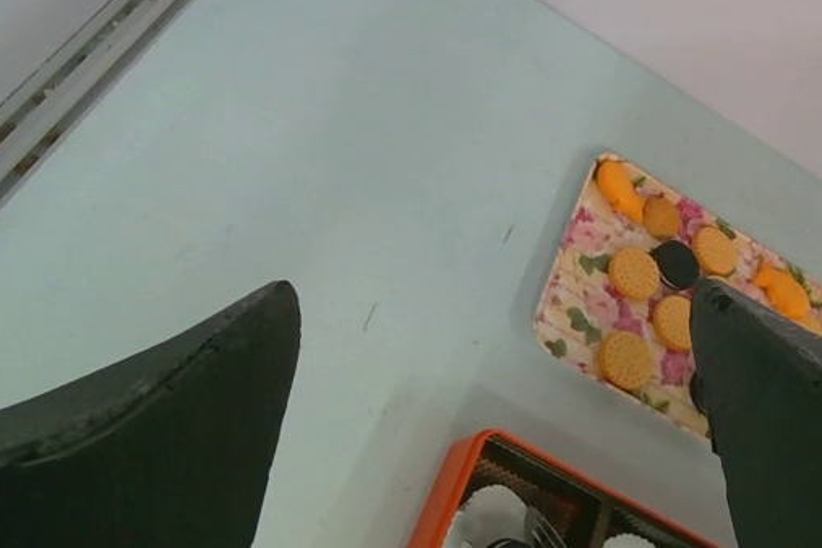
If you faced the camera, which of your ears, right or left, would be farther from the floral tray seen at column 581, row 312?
right

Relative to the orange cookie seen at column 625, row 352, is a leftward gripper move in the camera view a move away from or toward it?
away from

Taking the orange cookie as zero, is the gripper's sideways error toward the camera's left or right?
left

